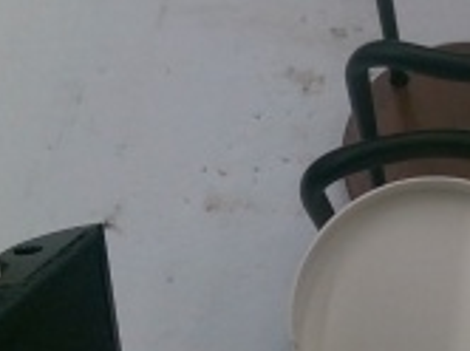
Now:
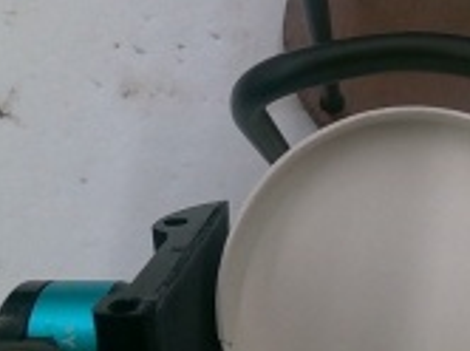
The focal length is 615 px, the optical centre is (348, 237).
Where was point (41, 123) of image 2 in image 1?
[138, 232]
